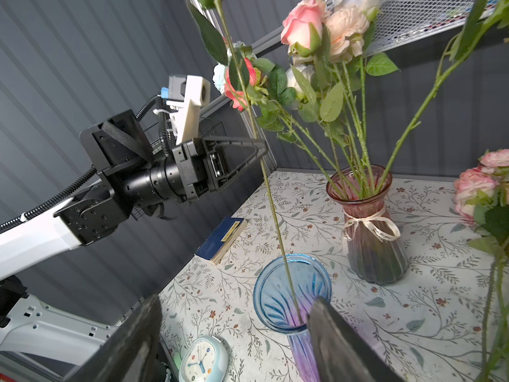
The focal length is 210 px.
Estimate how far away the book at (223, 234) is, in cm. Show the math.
Actual span ≈ 18.1 cm
Edges: (206, 259), (236, 217)
Apparent span = √((236 - 206)² + (259 - 217)²) = 52 px
Depth = focal length · actual span / apparent span = 210 · 18.1 / 52 = 73.1 cm
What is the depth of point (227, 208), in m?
0.935
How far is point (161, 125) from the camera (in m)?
0.286
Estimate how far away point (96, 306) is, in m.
0.674
